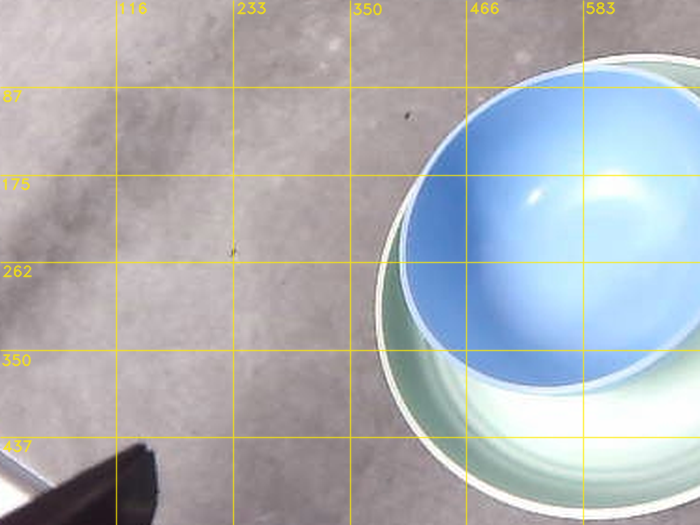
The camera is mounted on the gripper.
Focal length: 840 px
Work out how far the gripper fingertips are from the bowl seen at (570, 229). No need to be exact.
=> roughly 26 cm
